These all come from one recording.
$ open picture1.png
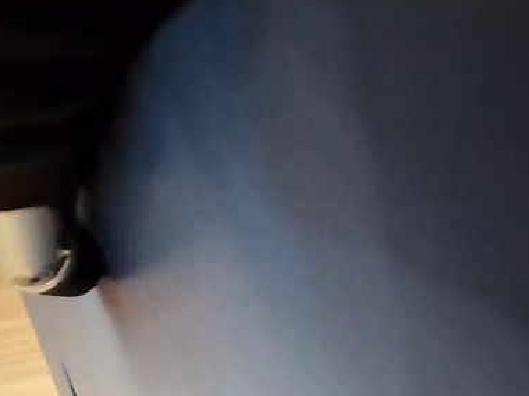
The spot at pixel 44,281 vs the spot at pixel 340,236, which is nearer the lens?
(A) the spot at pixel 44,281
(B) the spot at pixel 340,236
B
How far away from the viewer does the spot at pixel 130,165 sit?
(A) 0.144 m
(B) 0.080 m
B
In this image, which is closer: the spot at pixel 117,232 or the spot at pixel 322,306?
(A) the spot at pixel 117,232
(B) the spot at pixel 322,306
B
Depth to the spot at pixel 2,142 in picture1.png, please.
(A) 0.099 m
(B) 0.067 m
B
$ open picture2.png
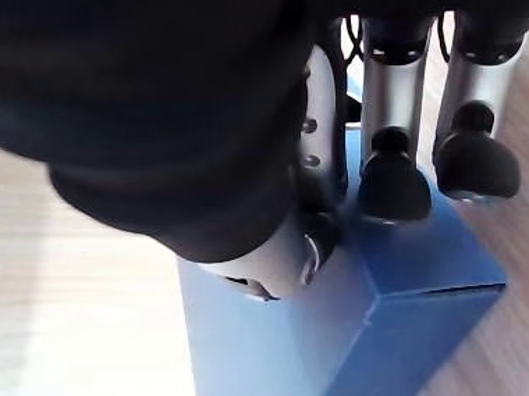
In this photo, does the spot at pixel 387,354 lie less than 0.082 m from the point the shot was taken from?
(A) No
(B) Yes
A
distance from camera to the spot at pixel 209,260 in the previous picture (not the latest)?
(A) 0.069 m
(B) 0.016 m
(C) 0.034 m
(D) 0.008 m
A
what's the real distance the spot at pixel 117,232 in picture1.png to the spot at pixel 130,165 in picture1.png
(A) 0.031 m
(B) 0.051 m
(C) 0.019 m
C
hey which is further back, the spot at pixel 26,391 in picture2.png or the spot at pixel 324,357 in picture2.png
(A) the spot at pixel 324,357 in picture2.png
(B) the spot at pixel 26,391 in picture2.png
B
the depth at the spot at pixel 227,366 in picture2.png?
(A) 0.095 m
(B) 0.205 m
B
